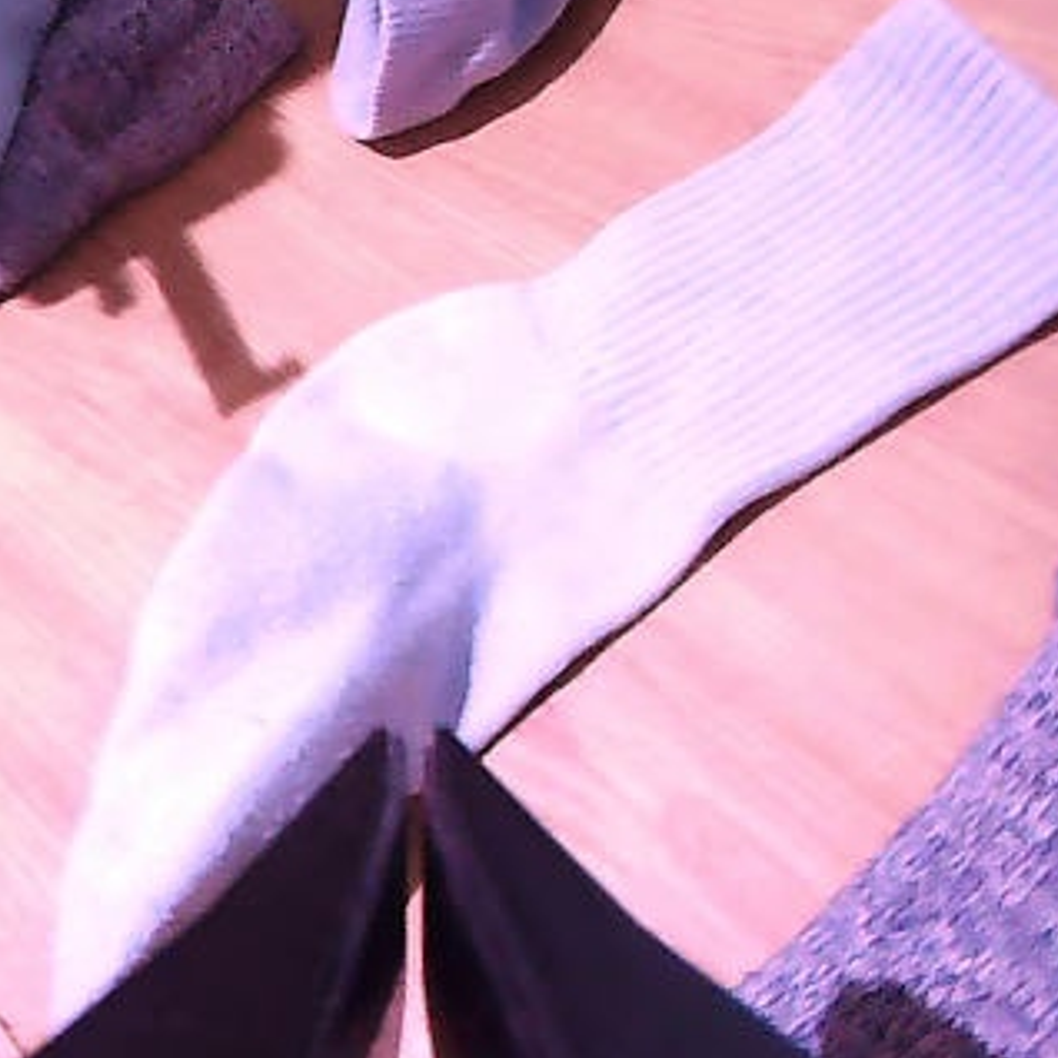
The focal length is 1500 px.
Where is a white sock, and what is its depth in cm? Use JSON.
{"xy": [510, 460], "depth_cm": 27.2}
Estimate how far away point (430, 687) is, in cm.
24.9
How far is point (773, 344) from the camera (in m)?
0.27
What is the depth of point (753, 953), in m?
0.23
